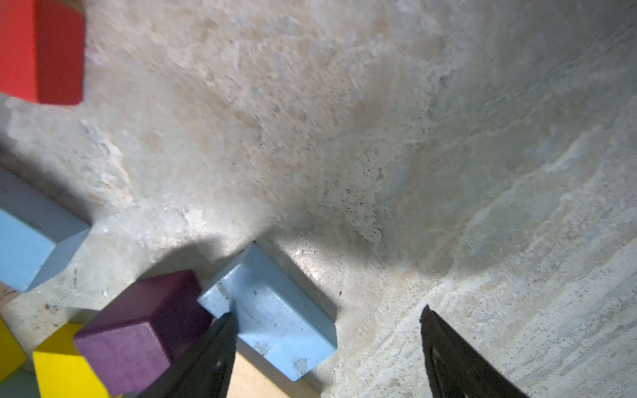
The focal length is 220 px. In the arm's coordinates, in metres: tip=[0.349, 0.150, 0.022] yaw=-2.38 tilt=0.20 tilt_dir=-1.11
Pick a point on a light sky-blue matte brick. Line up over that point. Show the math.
Light sky-blue matte brick: at (286, 328)
Spot straight below the gripper: (323, 293)
Gap right in the image ≈ -0.018 m
Gap up in the image ≈ -0.005 m
Image right, in the arm's axes = (cos(yaw), sin(yaw)) = (cos(-2.38), sin(-2.38)) = (-0.724, -0.690)
Image up, in the arm's axes = (-sin(yaw), cos(yaw)) = (0.690, -0.724)
Move = gap right × image right + gap up × image up = -0.018 × (-0.724, -0.690) + (-0.005) × (0.690, -0.724) = (0.010, 0.016) m
Goal = tip + move = (0.349, 0.150) + (0.010, 0.016) = (0.359, 0.166) m
Distance to move = √(0.010² + 0.016²) = 0.019 m
Already lined up (within 0.02 m)? 0.019 < 0.02, so yes
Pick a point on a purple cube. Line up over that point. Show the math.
Purple cube: at (149, 325)
Spot straight below the gripper: (323, 293)
Gap right in the image ≈ -0.063 m
Gap up in the image ≈ 0.013 m, after correcting for the viewing angle (in raw pixels, the point is below the landing spot)
Image right, in the arm's axes = (cos(yaw), sin(yaw)) = (cos(-2.38), sin(-2.38)) = (-0.724, -0.690)
Image up, in the arm's axes = (-sin(yaw), cos(yaw)) = (0.690, -0.724)
Move = gap right × image right + gap up × image up = -0.063 × (-0.724, -0.690) + 0.013 × (0.690, -0.724) = (0.055, 0.034) m
Goal = tip + move = (0.349, 0.150) + (0.055, 0.034) = (0.404, 0.184) m
Distance to move = √(0.055² + 0.034²) = 0.065 m
Already lined up (within 0.02 m)? 0.065 ≥ 0.02, so no
